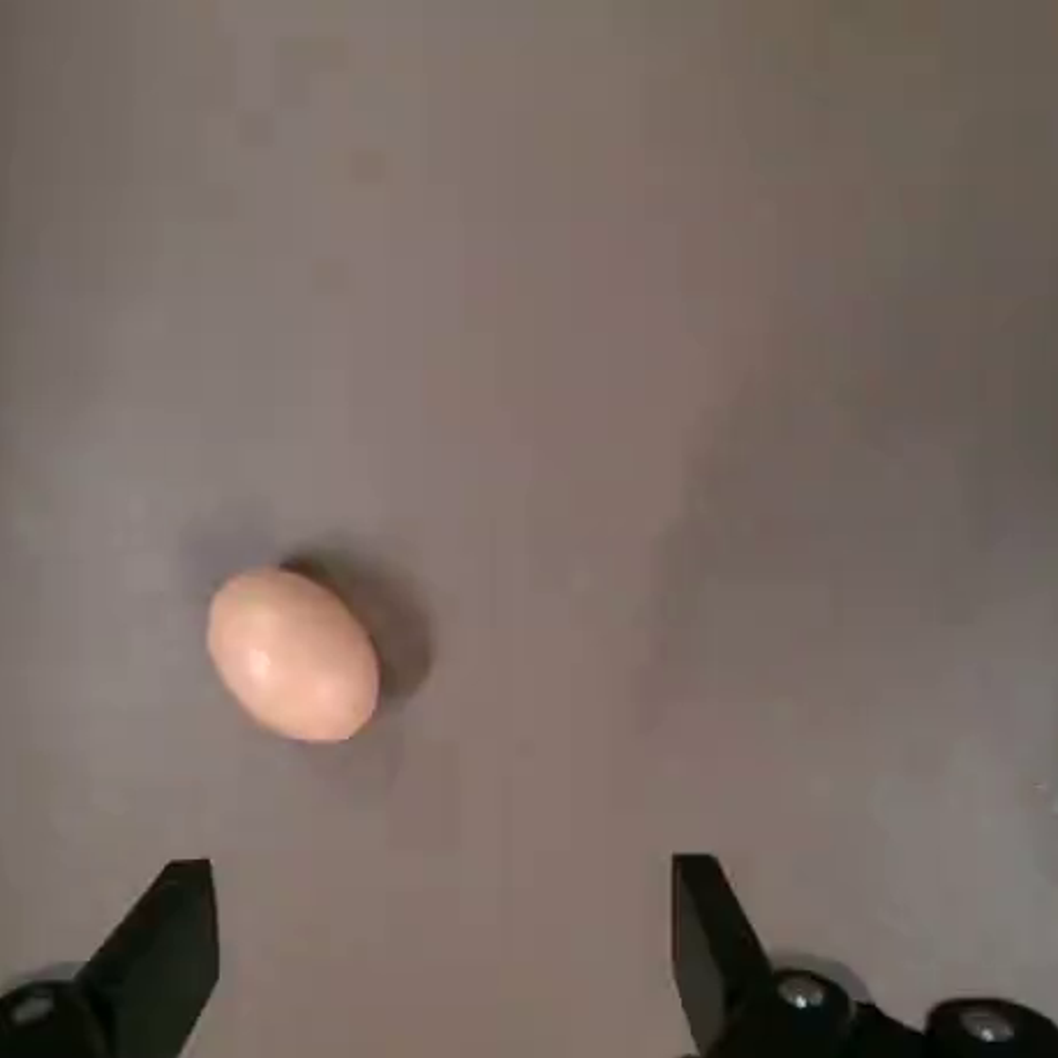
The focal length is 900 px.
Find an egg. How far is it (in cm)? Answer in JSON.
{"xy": [294, 657], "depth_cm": 25.6}
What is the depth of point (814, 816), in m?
0.295
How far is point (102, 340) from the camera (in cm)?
28.3
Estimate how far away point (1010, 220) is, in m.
0.263
